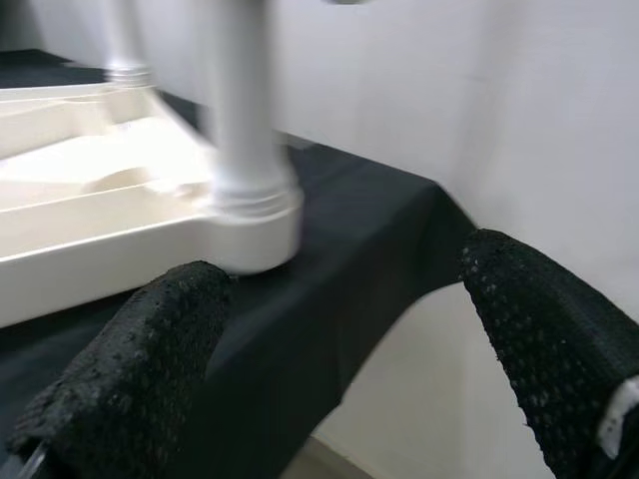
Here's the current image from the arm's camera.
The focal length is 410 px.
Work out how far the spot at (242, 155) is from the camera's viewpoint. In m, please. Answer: Around 0.227 meters.
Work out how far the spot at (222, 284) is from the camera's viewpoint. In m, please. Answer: Around 0.097 meters.
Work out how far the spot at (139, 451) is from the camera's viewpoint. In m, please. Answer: Around 0.061 meters.
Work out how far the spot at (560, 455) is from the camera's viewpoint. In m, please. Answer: Around 0.065 meters.
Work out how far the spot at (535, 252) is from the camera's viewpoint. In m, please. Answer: Around 0.086 meters.
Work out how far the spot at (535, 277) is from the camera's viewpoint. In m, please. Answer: Around 0.076 meters.
